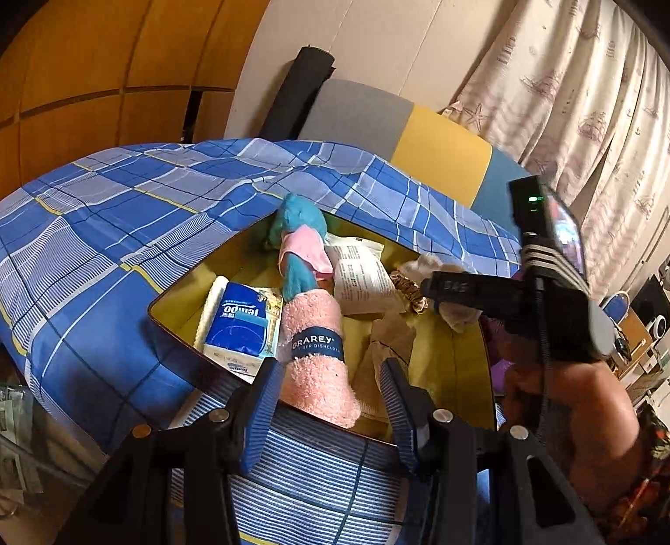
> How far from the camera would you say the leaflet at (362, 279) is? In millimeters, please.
Depth: 298 millimeters.
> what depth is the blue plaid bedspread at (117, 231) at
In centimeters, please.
26.4 centimeters from the camera.
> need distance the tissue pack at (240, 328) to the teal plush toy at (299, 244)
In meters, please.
Straight line: 0.120 meters.
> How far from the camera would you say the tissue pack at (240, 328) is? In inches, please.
The tissue pack at (240, 328) sits about 7.4 inches away.
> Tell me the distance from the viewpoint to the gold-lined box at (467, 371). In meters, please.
That's 0.245 meters.
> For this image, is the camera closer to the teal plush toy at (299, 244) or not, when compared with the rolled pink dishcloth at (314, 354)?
No
